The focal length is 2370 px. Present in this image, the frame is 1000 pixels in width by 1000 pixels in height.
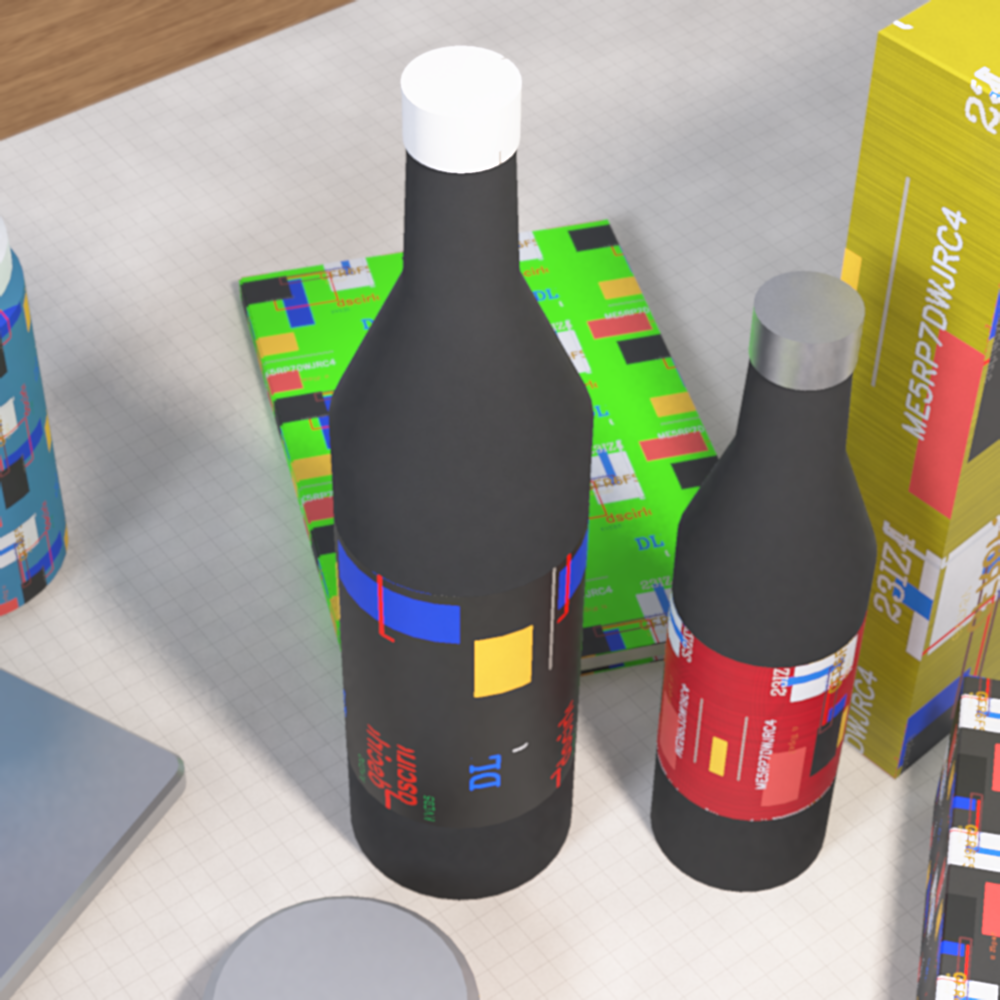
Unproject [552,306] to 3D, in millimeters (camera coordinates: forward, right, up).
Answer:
(977, 22, 80)

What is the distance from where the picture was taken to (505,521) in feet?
2.157

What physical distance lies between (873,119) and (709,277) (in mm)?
343

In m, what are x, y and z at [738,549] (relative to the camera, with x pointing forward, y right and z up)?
(0.684, 0.069, -0.014)

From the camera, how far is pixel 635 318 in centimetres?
97.2

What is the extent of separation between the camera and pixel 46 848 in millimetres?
782

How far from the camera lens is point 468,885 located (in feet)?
2.553

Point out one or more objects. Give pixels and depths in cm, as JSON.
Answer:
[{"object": "bottle", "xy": [768, 607], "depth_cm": 68.8}]

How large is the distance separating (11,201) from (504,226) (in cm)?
47.7

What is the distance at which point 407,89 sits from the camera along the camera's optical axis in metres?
0.592

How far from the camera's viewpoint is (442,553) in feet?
2.180

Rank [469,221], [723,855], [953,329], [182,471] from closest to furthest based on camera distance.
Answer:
[469,221] → [953,329] → [723,855] → [182,471]

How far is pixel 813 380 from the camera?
2.108 feet

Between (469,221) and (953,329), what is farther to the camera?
(953,329)

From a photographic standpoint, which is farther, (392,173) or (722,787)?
(392,173)

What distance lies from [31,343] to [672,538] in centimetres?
24.6

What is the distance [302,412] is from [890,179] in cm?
32.5

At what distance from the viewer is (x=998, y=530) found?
761 mm
